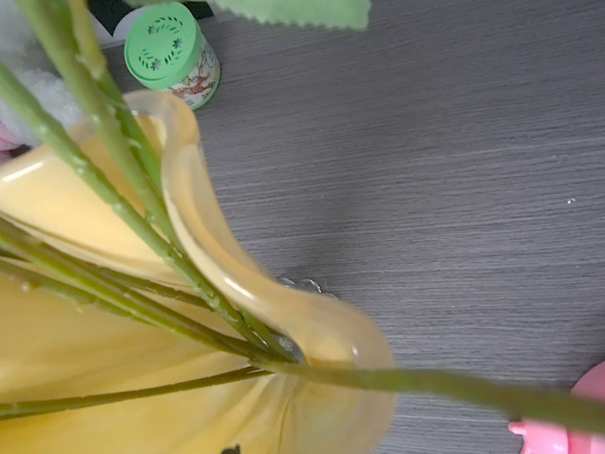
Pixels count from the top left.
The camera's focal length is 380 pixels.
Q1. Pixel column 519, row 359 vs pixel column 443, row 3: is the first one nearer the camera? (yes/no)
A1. Yes.

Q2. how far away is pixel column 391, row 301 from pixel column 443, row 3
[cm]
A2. 23.3

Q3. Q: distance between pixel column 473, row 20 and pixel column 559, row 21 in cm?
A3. 6.0

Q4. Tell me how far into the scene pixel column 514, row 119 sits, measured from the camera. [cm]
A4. 29.4

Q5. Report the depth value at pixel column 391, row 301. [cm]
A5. 28.6

